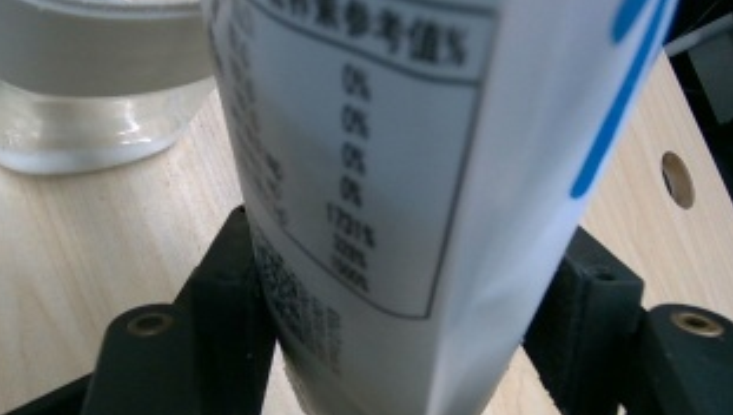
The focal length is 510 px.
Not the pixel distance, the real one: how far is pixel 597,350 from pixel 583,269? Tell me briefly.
My estimate is 0.012 meters.
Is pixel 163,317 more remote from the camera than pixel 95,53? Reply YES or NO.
NO
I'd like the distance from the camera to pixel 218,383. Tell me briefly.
Somewhere near 0.076 meters.
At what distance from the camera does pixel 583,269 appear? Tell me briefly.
Its depth is about 0.076 meters.
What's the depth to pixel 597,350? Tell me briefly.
Estimated at 0.076 meters.
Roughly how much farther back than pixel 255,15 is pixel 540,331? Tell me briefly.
Around 0.042 meters deeper.
